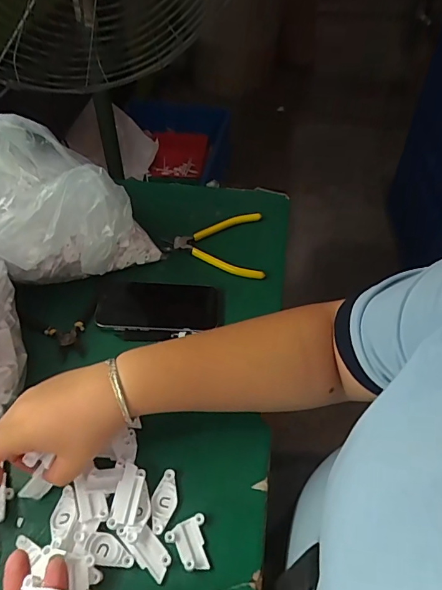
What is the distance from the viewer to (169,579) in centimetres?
36.4

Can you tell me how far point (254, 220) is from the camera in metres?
0.64

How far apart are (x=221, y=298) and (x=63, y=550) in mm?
304

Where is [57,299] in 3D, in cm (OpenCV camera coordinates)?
(-20.7, 0.6, 55.2)

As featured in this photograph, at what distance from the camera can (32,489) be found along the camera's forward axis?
39.9cm

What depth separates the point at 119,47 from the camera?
2.451 ft

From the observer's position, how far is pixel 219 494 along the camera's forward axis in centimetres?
41.0

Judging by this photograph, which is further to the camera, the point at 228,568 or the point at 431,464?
the point at 228,568

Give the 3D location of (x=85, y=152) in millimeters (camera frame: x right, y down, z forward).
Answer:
(-586, -616, 1877)

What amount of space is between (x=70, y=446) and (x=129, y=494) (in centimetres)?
8.4

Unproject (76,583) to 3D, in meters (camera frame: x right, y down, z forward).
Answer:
(-0.117, 0.233, 0.351)

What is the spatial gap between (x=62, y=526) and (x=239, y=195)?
490mm

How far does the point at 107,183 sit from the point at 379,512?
0.36 metres

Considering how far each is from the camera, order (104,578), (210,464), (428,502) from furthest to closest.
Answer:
(210,464) → (104,578) → (428,502)

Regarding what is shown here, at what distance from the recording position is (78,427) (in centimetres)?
35.0

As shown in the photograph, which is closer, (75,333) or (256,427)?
(256,427)

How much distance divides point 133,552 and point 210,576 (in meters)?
0.07

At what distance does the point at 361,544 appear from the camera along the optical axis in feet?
0.80

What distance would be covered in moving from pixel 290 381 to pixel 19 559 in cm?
24.8

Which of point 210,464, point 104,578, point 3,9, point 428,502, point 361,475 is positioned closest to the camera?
point 428,502

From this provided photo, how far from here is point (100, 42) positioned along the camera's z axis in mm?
747

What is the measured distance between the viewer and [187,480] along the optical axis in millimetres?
417

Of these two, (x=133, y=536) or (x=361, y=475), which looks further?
(x=133, y=536)
